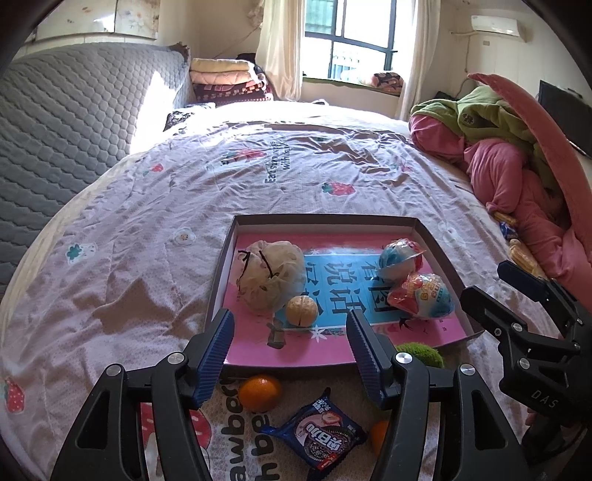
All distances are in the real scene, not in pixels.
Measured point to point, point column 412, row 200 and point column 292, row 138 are 42.4 centimetres apart.
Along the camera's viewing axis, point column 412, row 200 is 45.4 centimetres out.
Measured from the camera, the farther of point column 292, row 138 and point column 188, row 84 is point column 188, row 84.
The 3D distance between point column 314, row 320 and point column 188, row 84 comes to 179.9 centimetres.
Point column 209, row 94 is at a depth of 138.7 centimetres.
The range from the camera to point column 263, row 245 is 26.2 centimetres.
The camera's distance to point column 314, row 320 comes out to 22.5 centimetres.
